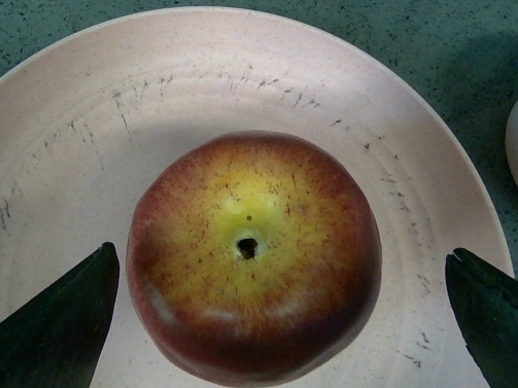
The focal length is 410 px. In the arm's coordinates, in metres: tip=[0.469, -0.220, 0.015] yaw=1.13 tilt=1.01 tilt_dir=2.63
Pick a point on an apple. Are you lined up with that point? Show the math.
Apple: pixel (253, 253)
Where the gripper would land if lowered vertically: (278, 261)
Error right in the image: about -0.006 m
Error up in the image: about 0.001 m
Image right, in the arm's axes = (cos(yaw), sin(yaw)) = (cos(1.13), sin(1.13)) = (0.427, 0.904)
Image up, in the arm's axes = (-sin(yaw), cos(yaw)) = (-0.904, 0.427)
Move = error right * image right + error up * image up = -0.006 * (0.427, 0.904) + 0.001 * (-0.904, 0.427) = (-0.003, -0.005) m
Goal = tip + move = (0.469, -0.220) + (-0.003, -0.005) = (0.466, -0.225) m
Length of the move = sqrt((-0.003)^2 + (-0.005)^2) = 0.006 m
Lined up (within 0.02 m)? 0.006 < 0.02, so yes
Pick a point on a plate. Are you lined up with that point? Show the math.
Plate: pixel (38, 176)
Where the gripper would land if lowered vertically: (278, 261)
Error right in the image: about -0.086 m
Error up in the image: about 0.049 m
Image right, in the arm's axes = (cos(yaw), sin(yaw)) = (cos(1.13), sin(1.13)) = (0.427, 0.904)
Image up, in the arm's axes = (-sin(yaw), cos(yaw)) = (-0.904, 0.427)
Move = error right * image right + error up * image up = -0.086 * (0.427, 0.904) + 0.049 * (-0.904, 0.427) = (-0.081, -0.057) m
Goal = tip + move = (0.469, -0.220) + (-0.081, -0.057) = (0.388, -0.277) m
Length of the move = sqrt((-0.081)^2 + (-0.057)^2) = 0.099 m
Lined up (within 0.02 m)? 0.099 >= 0.02, so no
